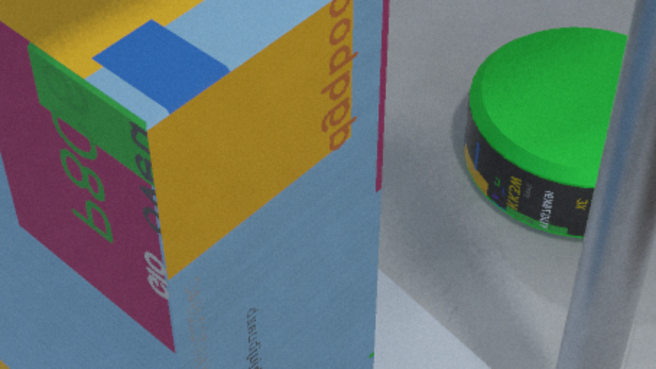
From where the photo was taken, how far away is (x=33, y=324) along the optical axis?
1.005ft

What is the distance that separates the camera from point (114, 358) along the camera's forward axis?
0.278 metres

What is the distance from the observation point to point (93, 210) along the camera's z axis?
239mm

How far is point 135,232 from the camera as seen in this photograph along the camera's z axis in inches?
9.10

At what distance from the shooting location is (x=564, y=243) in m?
0.467

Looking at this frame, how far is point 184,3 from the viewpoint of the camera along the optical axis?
8.90 inches
